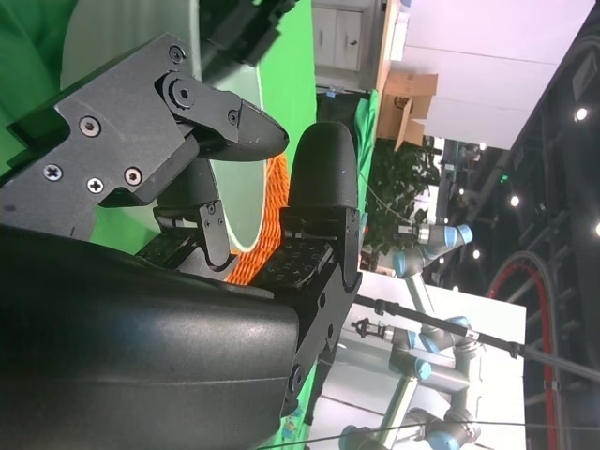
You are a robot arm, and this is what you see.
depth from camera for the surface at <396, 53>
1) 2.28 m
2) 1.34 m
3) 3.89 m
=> 1)
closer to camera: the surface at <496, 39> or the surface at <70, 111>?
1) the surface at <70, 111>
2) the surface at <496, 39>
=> 1)
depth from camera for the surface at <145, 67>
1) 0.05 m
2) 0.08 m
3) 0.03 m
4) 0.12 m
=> 2)
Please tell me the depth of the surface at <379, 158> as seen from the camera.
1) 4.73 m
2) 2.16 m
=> 1)
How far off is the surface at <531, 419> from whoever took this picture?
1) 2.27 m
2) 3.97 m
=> 2)
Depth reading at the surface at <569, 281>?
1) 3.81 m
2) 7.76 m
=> 1)
